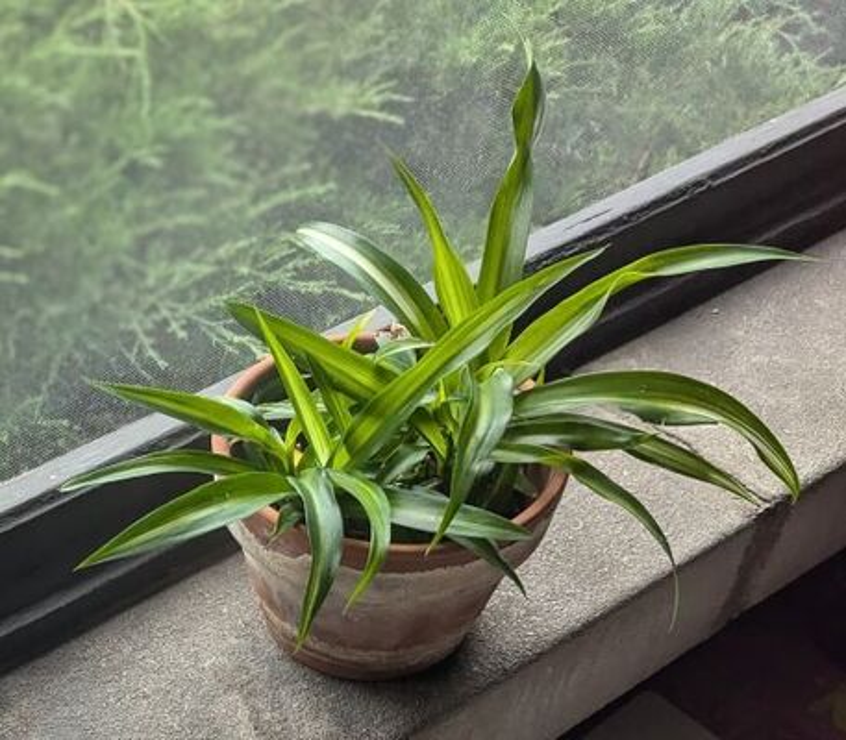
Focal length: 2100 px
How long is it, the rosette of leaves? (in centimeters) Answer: I'd say 32.8 cm.
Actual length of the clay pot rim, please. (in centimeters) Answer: close to 14.6 cm
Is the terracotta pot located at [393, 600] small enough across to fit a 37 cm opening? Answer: Yes.
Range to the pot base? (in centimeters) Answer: Depth: 96.6 cm.
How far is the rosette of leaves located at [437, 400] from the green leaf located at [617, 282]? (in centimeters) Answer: My estimate is 9.3 cm.
